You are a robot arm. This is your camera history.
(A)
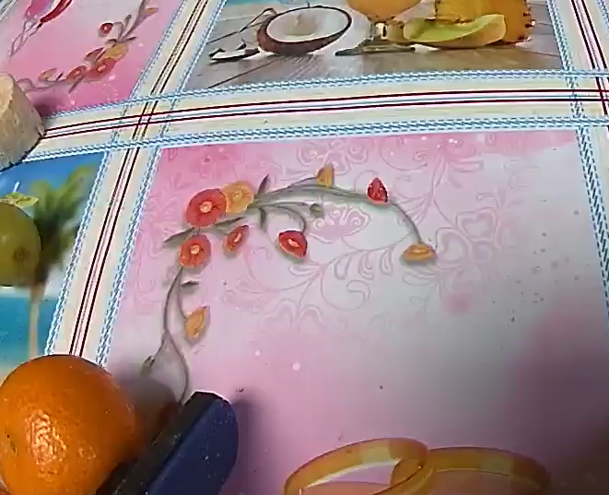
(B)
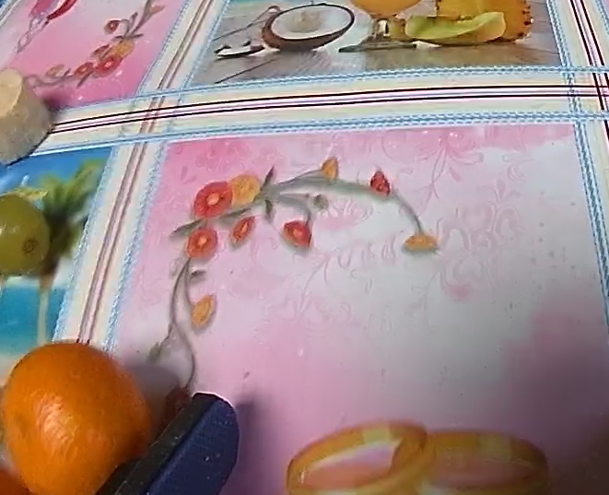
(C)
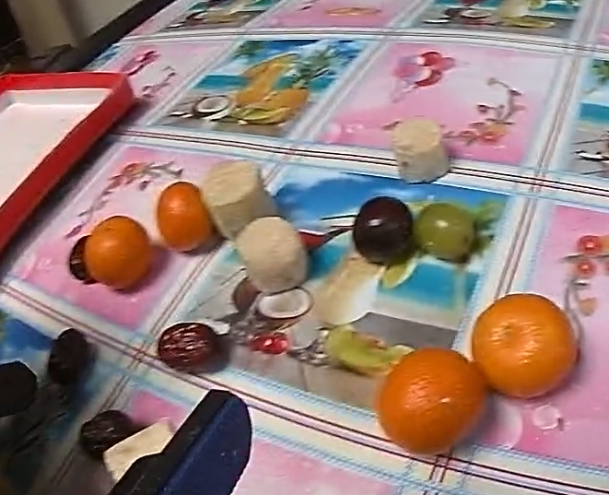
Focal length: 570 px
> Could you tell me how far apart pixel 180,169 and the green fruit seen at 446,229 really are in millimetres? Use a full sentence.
Pixel 180,169 and the green fruit seen at 446,229 sit about 191 mm from each other.
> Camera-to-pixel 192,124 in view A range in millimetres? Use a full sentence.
The distance from the camera to pixel 192,124 in view A comes out to 177 mm.
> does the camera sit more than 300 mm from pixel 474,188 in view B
No
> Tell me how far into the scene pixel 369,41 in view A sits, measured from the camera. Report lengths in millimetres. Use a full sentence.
From where the picture was taken, pixel 369,41 in view A is about 181 mm away.
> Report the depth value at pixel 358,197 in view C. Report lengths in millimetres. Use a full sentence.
Pixel 358,197 in view C has a depth from the camera of 293 mm.
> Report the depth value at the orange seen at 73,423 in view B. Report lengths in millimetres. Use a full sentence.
The orange seen at 73,423 in view B has a depth from the camera of 102 mm.
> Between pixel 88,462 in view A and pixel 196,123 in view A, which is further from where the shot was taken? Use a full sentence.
Of pixel 196,123 in view A and pixel 88,462 in view A, the more distant from the viewpoint is pixel 196,123 in view A.
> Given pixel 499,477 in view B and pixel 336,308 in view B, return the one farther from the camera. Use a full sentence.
Between pixel 499,477 in view B and pixel 336,308 in view B, the one lying at greater depth is pixel 336,308 in view B.
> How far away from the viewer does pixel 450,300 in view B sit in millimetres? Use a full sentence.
From the lens, pixel 450,300 in view B is about 128 mm away.
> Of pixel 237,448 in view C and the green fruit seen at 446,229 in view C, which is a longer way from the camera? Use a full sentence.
Between pixel 237,448 in view C and the green fruit seen at 446,229 in view C, the greater distance from the camera belongs to the green fruit seen at 446,229 in view C.
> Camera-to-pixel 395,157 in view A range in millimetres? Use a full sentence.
The range from the camera to pixel 395,157 in view A is 151 mm.
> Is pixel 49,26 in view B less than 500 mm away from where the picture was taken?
Yes
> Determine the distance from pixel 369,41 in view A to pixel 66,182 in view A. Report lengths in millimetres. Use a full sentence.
A string stretched from pixel 369,41 in view A to pixel 66,182 in view A would measure 112 mm.
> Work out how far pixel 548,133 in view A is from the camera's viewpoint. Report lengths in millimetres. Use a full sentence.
Pixel 548,133 in view A has a depth from the camera of 144 mm.
